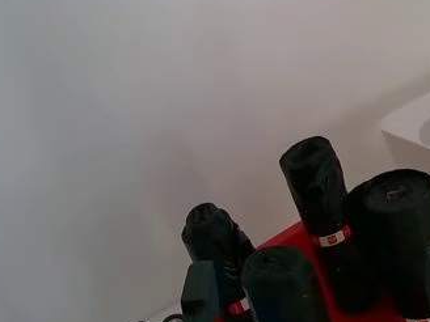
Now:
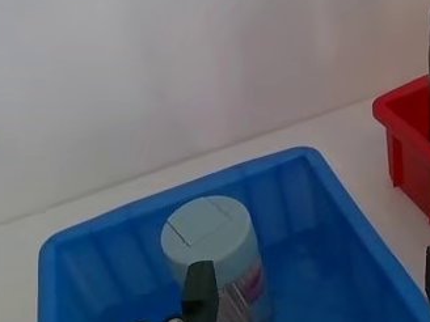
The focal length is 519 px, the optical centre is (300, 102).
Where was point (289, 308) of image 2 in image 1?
out of view
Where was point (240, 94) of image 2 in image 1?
[93, 304]
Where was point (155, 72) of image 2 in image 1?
[4, 304]
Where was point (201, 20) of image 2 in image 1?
[40, 250]
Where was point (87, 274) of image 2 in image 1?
out of view
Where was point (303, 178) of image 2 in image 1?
out of view
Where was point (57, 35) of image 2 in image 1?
out of view
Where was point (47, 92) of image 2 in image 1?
out of view
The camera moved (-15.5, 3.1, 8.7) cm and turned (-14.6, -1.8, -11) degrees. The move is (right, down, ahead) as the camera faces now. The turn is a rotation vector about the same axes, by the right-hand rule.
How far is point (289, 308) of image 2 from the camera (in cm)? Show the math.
Match in image 1: out of view, so can't triangulate
Depth by eye ≈ 31.9 cm
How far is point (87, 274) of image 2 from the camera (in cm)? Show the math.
Match in image 1: out of view, so can't triangulate
Depth by eye ≈ 31.3 cm
